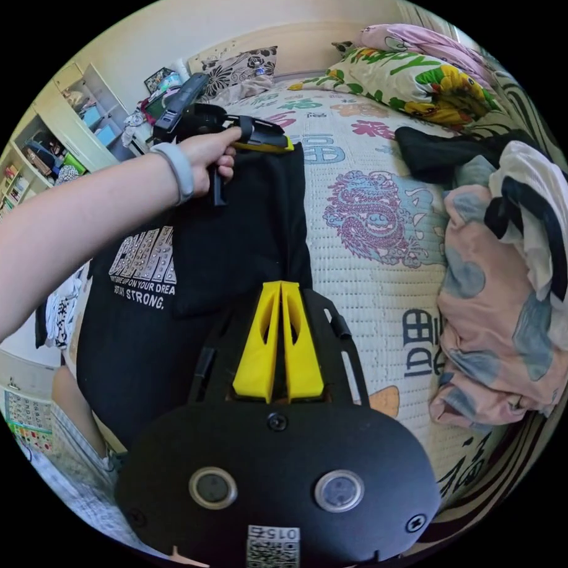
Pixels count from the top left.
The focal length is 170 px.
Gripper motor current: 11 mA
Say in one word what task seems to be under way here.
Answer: Folding
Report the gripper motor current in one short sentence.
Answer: The gripper motor current is 11 mA.
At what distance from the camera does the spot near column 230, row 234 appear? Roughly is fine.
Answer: 8 in.
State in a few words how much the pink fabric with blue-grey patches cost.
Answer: Can't tell from a photo
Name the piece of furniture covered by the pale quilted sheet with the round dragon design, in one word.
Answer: Bed
